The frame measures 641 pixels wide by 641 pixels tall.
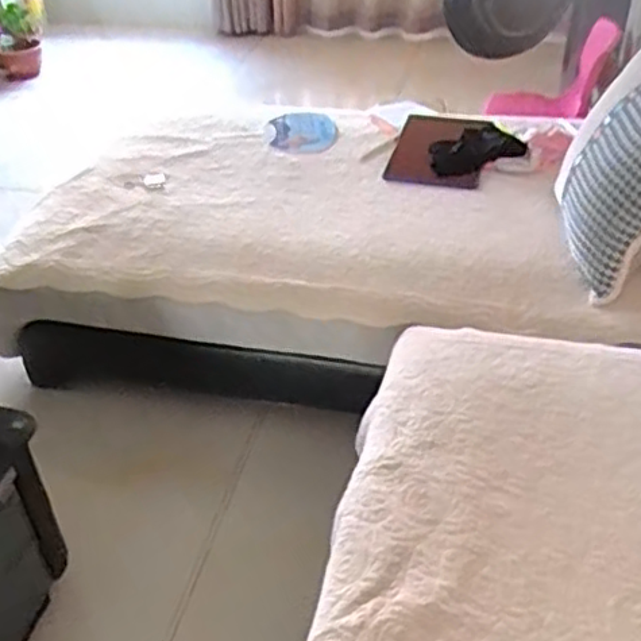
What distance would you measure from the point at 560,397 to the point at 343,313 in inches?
18.72

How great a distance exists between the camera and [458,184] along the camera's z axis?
71.26 inches

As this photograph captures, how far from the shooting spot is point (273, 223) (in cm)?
171.7

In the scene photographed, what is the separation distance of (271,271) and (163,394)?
1.276 feet

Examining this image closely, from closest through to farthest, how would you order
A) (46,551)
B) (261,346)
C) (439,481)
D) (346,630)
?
(346,630), (439,481), (46,551), (261,346)

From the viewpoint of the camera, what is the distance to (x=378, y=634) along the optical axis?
937 mm

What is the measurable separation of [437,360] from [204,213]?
0.704 meters

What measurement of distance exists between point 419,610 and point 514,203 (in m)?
1.014

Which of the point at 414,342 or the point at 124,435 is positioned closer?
the point at 414,342

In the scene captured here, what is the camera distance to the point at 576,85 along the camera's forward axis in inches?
86.48

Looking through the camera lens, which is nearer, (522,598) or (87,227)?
(522,598)

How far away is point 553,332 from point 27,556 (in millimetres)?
990

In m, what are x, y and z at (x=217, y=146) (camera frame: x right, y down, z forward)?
(-0.259, -0.438, 1.936)

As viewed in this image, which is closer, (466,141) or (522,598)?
(522,598)

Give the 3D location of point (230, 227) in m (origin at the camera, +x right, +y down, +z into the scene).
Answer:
(-0.201, -0.207, 1.708)

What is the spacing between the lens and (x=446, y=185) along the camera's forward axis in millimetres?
1798

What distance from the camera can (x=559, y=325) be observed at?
4.649 ft

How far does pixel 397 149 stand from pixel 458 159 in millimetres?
151

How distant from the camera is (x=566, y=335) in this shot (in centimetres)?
140.1

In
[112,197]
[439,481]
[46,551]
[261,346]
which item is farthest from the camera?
[112,197]

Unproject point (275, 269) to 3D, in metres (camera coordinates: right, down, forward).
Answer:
(-0.093, -0.106, 1.594)

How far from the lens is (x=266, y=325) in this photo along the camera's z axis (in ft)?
5.209

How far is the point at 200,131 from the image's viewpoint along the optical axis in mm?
1976
